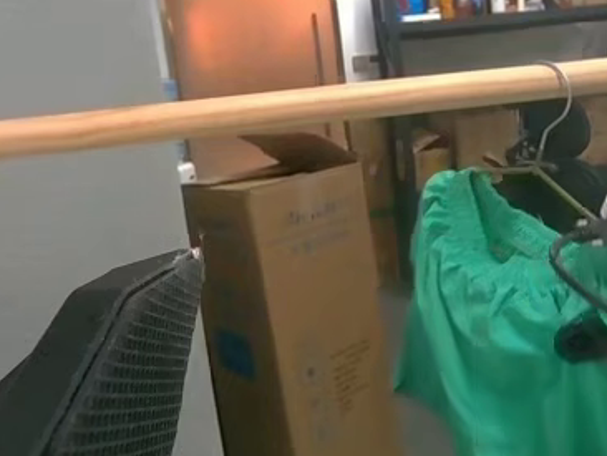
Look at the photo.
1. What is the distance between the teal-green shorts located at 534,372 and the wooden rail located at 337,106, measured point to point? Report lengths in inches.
9.7
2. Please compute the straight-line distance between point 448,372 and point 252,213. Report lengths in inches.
30.2
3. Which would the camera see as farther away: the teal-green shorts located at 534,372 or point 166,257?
teal-green shorts located at 534,372
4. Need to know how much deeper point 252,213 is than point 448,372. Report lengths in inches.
28.5
